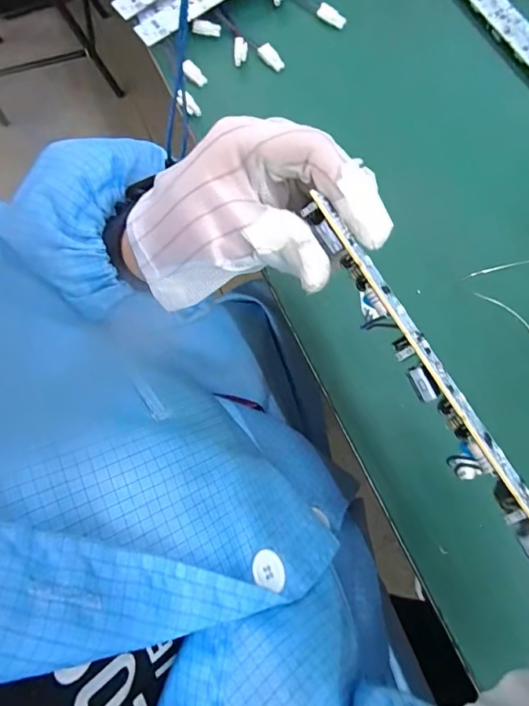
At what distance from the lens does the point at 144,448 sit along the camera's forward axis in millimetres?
209

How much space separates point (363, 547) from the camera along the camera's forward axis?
0.36 metres

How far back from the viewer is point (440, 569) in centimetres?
27.1

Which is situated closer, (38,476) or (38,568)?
(38,568)

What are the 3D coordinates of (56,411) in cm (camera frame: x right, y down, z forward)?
(-8.6, 2.3, 19.5)

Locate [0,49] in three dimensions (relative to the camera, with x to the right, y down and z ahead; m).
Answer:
(-0.860, -0.991, 1.389)

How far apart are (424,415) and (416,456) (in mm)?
26

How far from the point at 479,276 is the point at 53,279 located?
0.879 feet

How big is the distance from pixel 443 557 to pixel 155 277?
225 mm

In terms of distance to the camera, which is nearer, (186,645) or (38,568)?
(38,568)

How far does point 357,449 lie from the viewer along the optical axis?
30.3cm

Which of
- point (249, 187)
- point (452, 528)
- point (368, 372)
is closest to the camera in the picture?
point (249, 187)

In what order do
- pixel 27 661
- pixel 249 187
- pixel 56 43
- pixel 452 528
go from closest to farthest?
1. pixel 27 661
2. pixel 249 187
3. pixel 452 528
4. pixel 56 43

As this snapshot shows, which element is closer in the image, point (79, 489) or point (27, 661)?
point (27, 661)

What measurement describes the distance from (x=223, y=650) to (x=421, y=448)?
158mm

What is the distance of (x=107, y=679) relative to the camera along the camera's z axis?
0.584ft

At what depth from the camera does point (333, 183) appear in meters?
0.17

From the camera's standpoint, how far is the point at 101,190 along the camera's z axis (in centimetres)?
22.3

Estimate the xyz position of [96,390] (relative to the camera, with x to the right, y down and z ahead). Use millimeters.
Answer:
(-76, 16, 212)

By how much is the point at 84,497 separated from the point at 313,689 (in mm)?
122

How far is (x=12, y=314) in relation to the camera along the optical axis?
8.10 inches

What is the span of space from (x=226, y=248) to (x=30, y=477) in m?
0.12

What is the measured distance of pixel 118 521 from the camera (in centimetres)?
19.6
